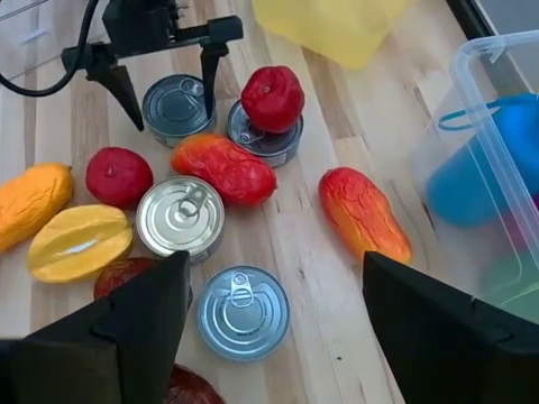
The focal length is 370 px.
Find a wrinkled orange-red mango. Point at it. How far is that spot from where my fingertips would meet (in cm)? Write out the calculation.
Where the fingertips would meet: pixel (278, 267), depth ≈ 10.9 cm
Wrinkled orange-red mango: pixel (355, 202), depth ≈ 35.3 cm
Ahead = object depth - fingertip depth = 35.3 - 10.9 = 24.4 cm
Right of the fingertips ≈ 9.8 cm
Down from the fingertips ≈ -2.1 cm
Total distance = √(ahead² + right² + down²) = √(24.4² + 9.8² + (-2.1)²) = 26.4 cm
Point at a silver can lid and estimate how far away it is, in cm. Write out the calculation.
Pixel: (180, 212)
Edge pixels: (137, 216), (224, 216)
Span in the image = 224 - 137 = 87 px
True span ≈ 8.5 cm
Distance = focal length × true span / span in the image = 370 × 8.5 / 87 = 36.1 cm
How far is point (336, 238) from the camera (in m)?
0.39
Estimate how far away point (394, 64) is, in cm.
48.2
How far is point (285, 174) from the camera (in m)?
0.42
